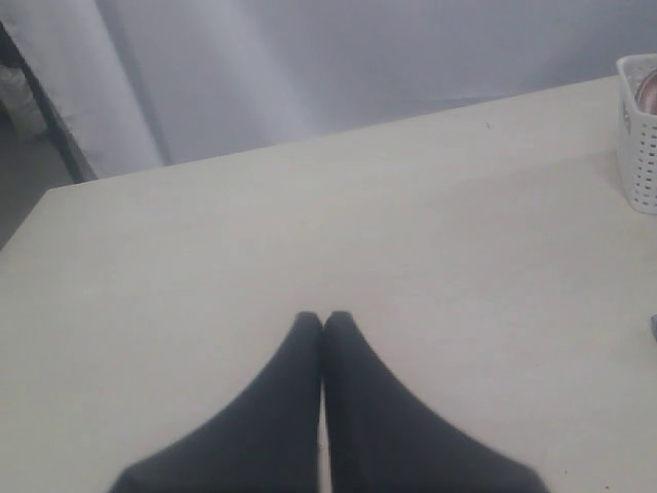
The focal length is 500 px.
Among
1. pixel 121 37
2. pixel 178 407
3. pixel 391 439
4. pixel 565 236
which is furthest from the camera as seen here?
pixel 121 37

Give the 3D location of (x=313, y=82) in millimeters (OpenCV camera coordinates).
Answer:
(-22, -236, 848)

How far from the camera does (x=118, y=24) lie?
0.78 metres

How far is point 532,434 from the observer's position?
0.937 ft

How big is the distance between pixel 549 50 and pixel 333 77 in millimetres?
339

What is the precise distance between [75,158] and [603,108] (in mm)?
769

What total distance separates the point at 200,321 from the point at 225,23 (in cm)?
54.9

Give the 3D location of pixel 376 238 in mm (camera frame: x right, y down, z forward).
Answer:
(46, 14, 466)

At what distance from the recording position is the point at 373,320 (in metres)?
0.38

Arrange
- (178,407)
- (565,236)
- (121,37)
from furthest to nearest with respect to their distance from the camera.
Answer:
1. (121,37)
2. (565,236)
3. (178,407)

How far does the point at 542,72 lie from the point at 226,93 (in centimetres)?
51.2

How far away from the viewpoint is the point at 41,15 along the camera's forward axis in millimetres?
724

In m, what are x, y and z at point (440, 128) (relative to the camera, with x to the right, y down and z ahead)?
(0.142, -0.118, 0.628)

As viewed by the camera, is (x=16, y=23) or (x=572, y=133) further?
(x=16, y=23)

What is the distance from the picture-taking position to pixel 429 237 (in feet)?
1.48

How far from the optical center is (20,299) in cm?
48.8

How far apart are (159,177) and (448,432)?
2.130 feet

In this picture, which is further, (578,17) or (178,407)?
(578,17)

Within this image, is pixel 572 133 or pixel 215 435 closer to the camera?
pixel 215 435

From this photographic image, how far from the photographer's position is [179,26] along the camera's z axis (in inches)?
31.18

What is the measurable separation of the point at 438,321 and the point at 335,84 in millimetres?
576

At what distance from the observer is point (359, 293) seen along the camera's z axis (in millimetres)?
409

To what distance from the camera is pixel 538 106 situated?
2.043ft
